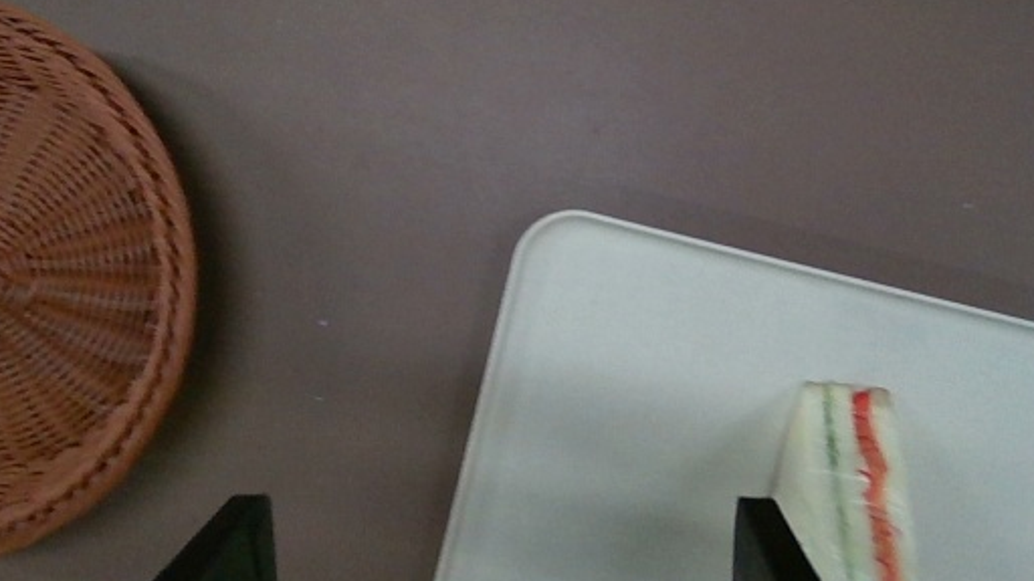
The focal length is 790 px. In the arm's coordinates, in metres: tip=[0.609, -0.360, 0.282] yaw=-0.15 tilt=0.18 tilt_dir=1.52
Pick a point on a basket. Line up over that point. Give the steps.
Basket: pixel (53, 224)
Where the gripper would land: (554, 356)
Gap right in the picture ≈ -0.275 m
Gap up in the picture ≈ 0.077 m
Picture right, in the arm's axes = (cos(yaw), sin(yaw)) = (cos(-0.15), sin(-0.15)) = (0.989, -0.149)
Picture up, in the arm's axes = (-sin(yaw), cos(yaw)) = (0.149, 0.989)
Move = gap right · picture right + gap up · picture up = -0.275 · (0.989, -0.149) + 0.077 · (0.149, 0.989) = (-0.261, 0.117) m
New position = tip + move = (0.609, -0.360) + (-0.261, 0.117) = (0.348, -0.243) m
Length of the move = √((-0.261)² + 0.117²) = 0.286 m
Lined up to begin with (within 0.02 m)? 0.286 ≥ 0.02, so no
